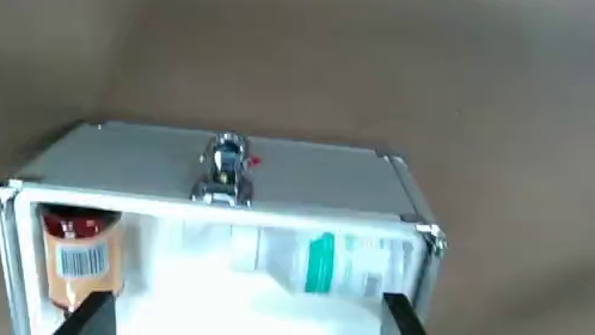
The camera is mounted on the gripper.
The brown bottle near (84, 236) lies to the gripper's left.
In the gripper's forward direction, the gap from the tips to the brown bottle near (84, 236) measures 0.102 m.
